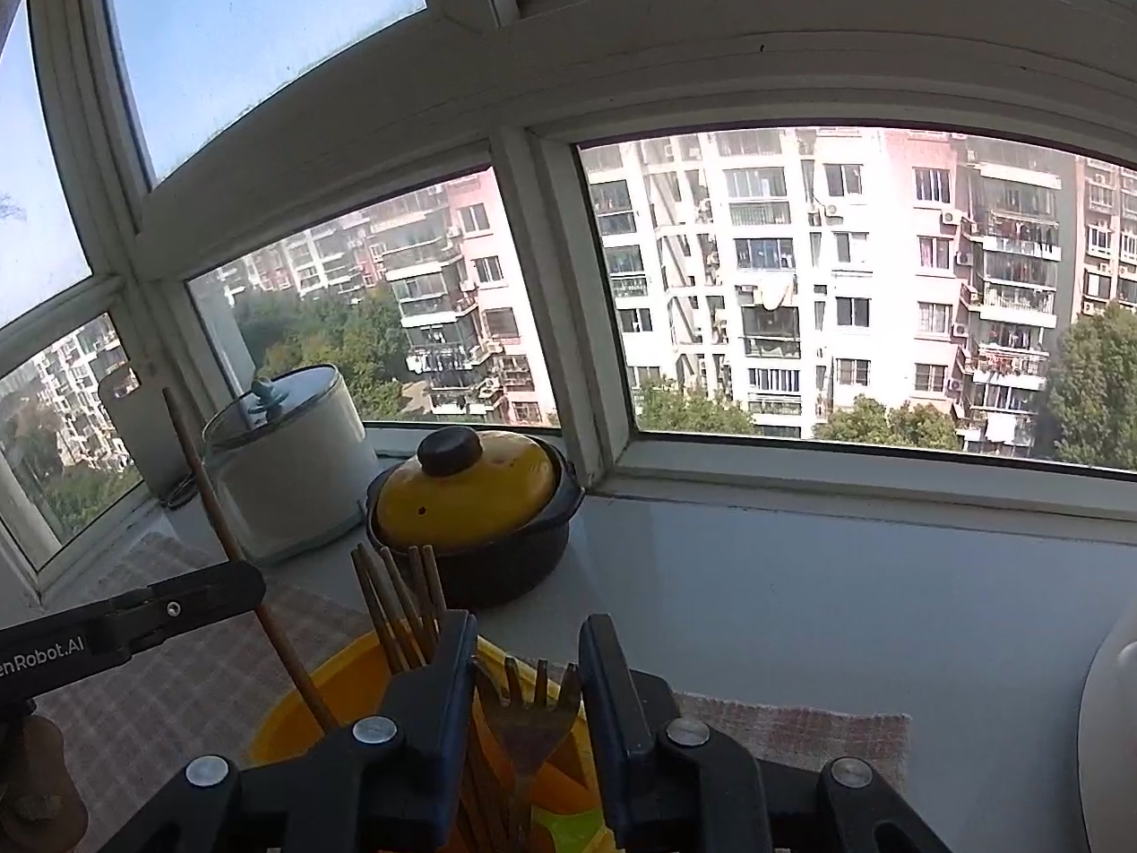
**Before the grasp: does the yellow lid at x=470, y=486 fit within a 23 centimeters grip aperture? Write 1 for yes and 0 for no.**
1

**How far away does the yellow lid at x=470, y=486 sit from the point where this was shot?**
About 402 millimeters.

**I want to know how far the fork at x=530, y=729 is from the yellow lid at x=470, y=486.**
About 295 millimeters.

